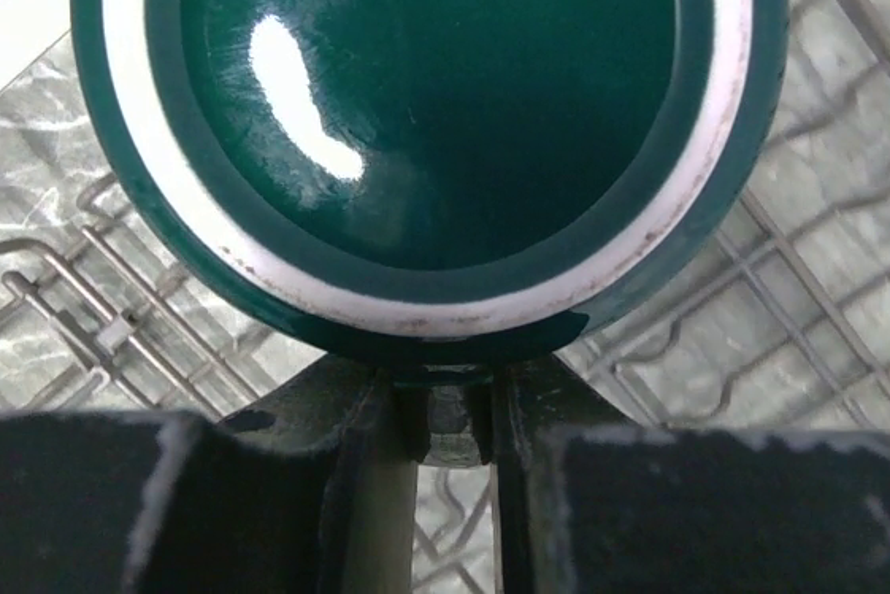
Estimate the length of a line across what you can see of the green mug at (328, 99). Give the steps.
Real span ≈ 8.3 cm
Endpoints: (86, 99), (776, 99)
Span in pixels = 776 - 86 = 690 px
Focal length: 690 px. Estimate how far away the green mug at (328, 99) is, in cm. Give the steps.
Depth = focal length · real span / span in pixels = 690 · 8.3 / 690 = 8.3 cm
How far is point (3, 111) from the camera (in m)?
0.220
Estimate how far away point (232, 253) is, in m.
0.085
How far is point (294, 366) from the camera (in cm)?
23.8
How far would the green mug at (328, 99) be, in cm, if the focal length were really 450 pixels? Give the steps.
Depth = focal length · real span / span in pixels = 450 · 8.3 / 690 = 5.4 cm
